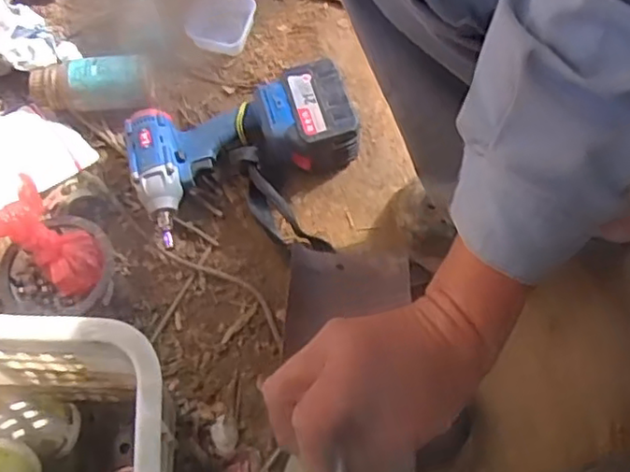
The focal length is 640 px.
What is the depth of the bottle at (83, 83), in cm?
82.0
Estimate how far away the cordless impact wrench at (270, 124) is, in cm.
74.6
